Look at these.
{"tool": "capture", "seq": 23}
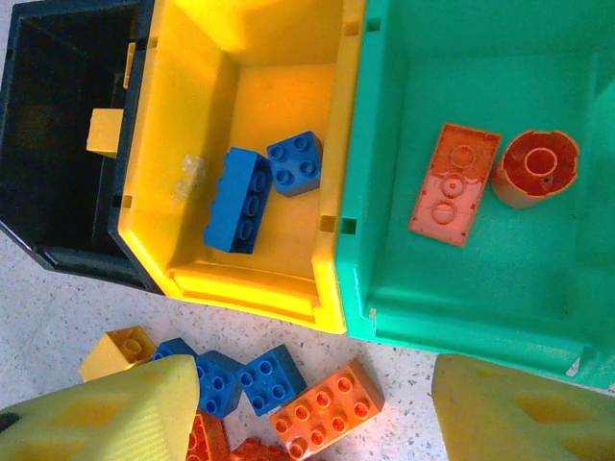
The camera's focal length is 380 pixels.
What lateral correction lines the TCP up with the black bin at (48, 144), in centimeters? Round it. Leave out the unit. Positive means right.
-19
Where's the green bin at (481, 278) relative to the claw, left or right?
right
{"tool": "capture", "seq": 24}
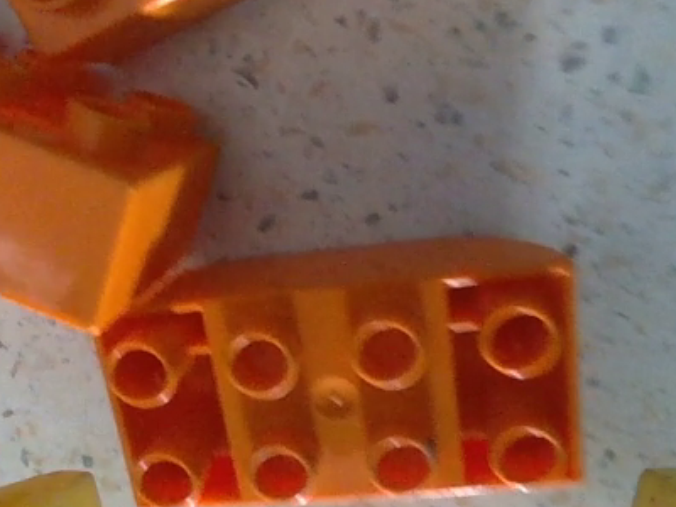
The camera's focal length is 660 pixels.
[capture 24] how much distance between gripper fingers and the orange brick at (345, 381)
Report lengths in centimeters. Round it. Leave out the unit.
2
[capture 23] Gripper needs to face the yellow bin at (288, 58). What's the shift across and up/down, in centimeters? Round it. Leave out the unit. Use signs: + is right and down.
-2, -7
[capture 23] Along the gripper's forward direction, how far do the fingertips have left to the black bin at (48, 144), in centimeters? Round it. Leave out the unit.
20
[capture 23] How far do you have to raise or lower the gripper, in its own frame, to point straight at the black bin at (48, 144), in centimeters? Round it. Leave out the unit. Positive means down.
-1
